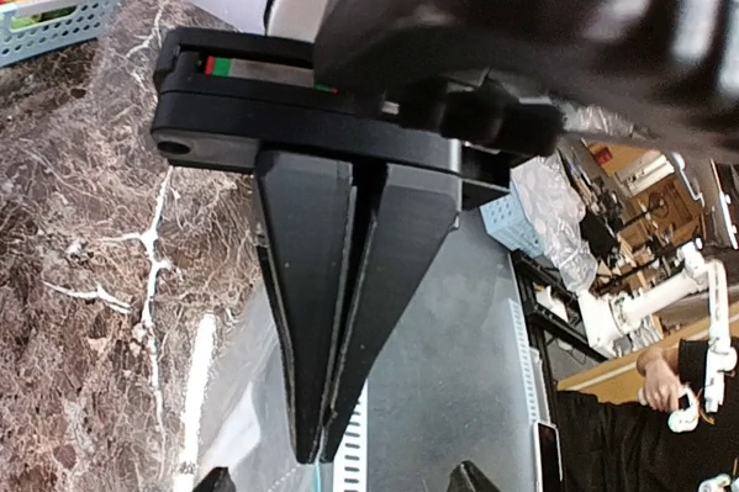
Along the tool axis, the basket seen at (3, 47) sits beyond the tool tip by 26.6 centimetres.
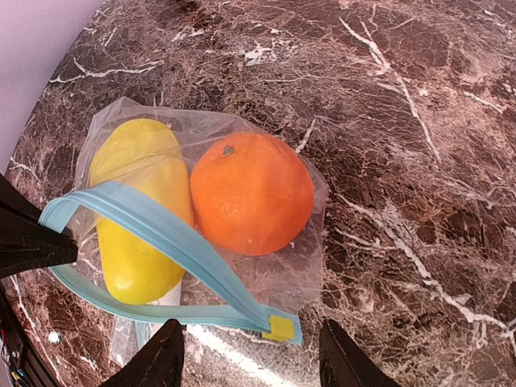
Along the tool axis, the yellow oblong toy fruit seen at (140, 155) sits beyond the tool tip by 8.3 centimetres.
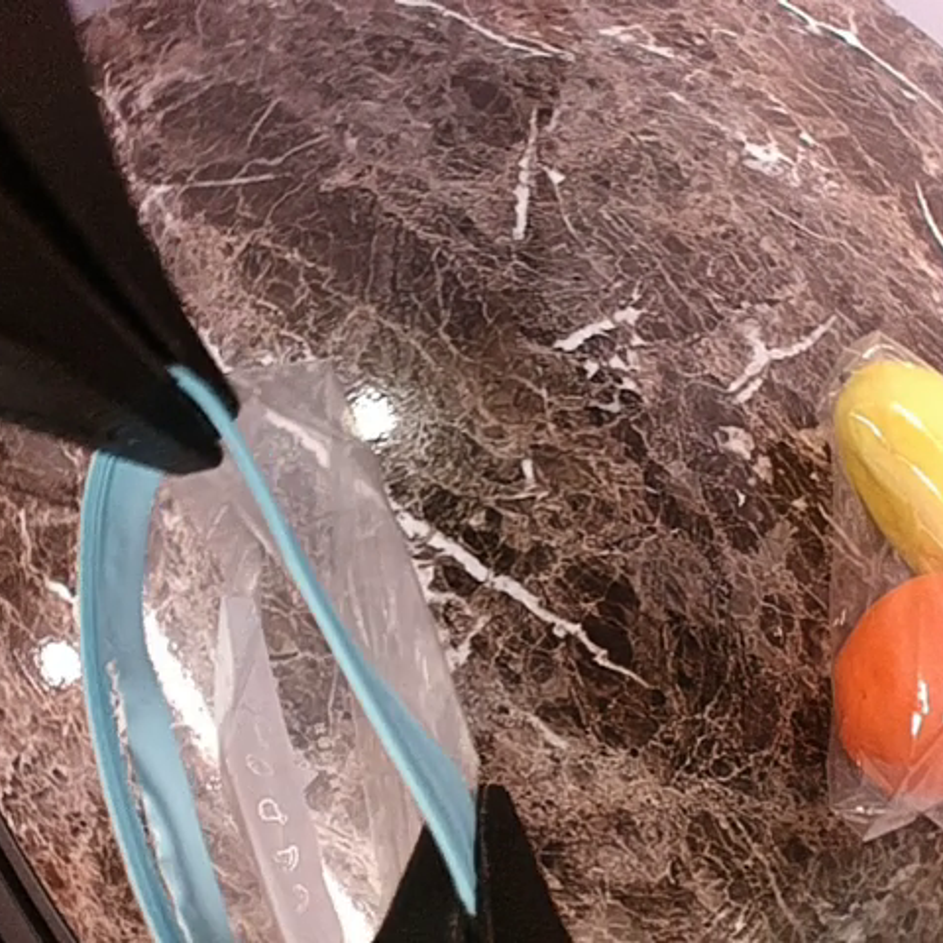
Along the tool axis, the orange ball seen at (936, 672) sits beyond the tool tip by 5.5 centimetres.
